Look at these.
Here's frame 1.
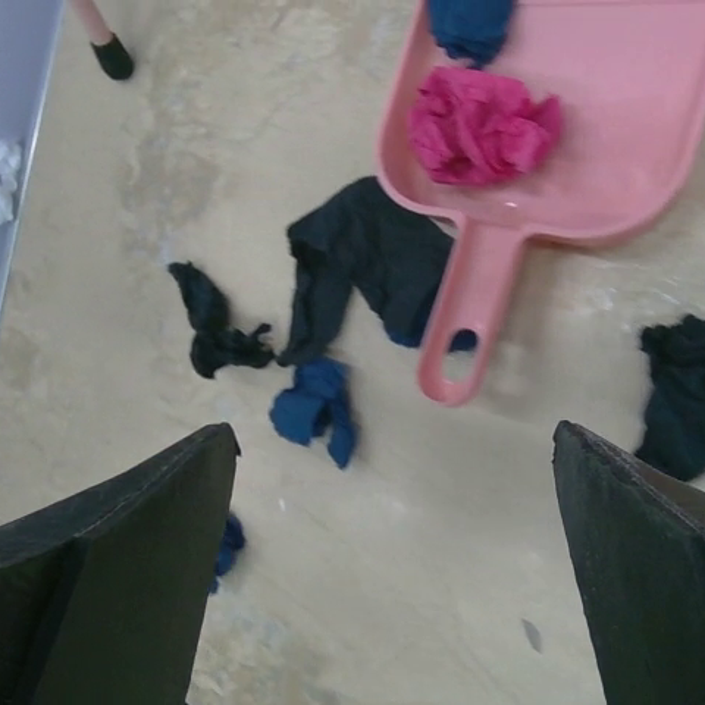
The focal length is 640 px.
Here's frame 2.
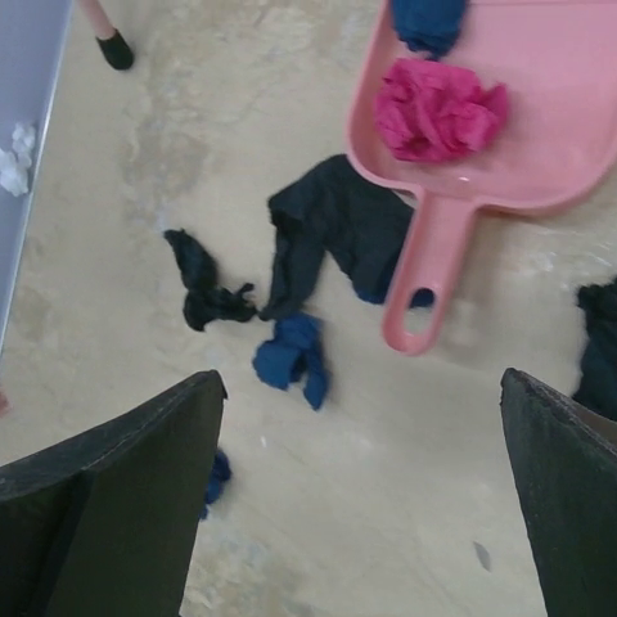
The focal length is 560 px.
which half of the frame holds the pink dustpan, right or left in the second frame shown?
right
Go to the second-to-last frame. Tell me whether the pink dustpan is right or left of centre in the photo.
right
